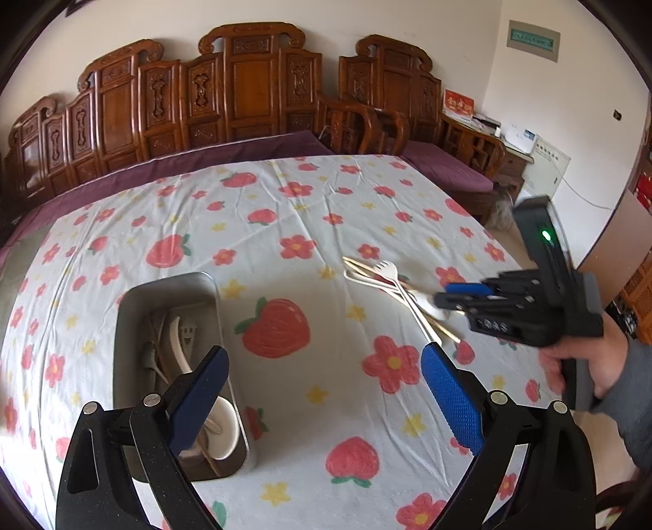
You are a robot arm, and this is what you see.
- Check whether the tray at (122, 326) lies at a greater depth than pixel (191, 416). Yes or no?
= Yes
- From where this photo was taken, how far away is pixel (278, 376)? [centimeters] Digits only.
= 23.7
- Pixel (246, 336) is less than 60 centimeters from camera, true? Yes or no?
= Yes
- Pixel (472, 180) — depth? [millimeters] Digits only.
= 938
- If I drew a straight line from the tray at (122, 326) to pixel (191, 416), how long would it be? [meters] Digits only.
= 0.207
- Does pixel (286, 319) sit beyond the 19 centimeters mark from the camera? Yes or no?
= Yes
